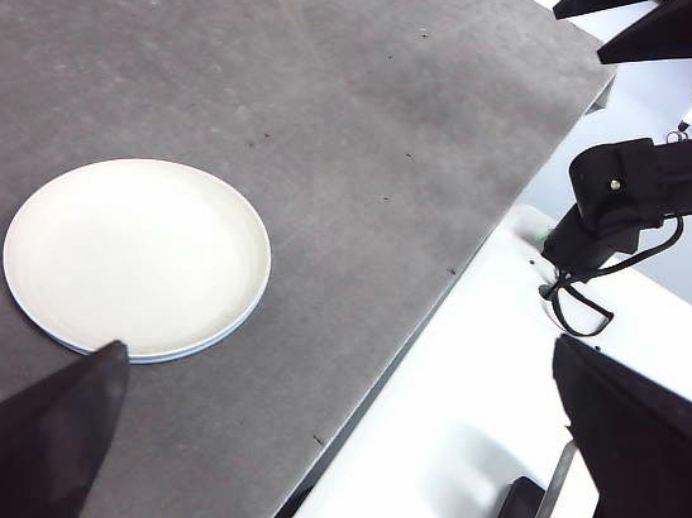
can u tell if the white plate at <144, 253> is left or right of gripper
left
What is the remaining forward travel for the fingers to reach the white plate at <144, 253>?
13.8 inches
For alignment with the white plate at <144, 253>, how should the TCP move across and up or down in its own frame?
left by 6.8 inches / down by 5.3 inches
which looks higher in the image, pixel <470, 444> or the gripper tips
the gripper tips
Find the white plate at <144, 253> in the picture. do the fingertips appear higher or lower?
lower
